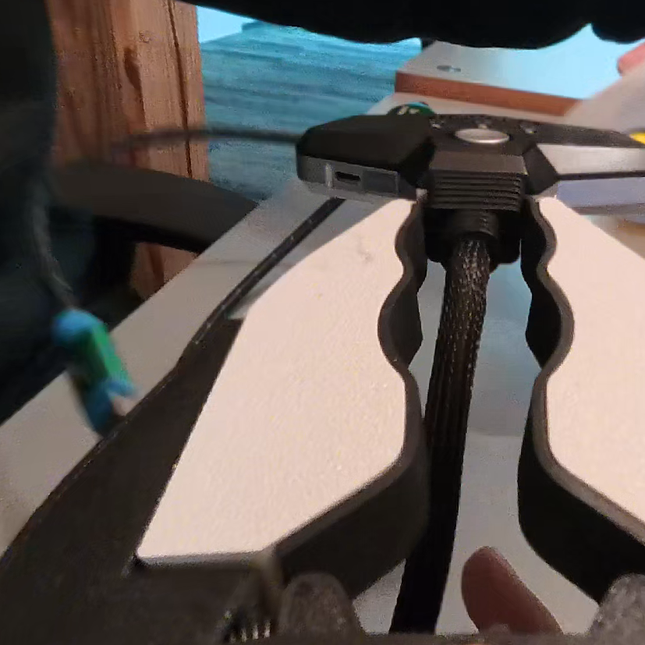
Could you work out the distance between the spot at (412, 6) and the spot at (183, 148)?
1. 72.0 cm 2. 127.9 cm
Answer: 1
What is the depth value of the grey HDMI switch near (472, 153)?
1. 44.4 cm 2. 8.2 cm 3. 25.3 cm 4. 14.4 cm
Answer: 4
Is the spot at (186, 51) set back farther from the camera than the spot at (253, 164)?
1. Yes 2. No
Answer: 2
Check whether the distance from the camera to the spot at (20, 441) is below 60 cm.
1. Yes 2. No
Answer: 1
nearer the camera? the spot at (183, 148) or the spot at (424, 376)
1. the spot at (183, 148) 2. the spot at (424, 376)
Answer: 2
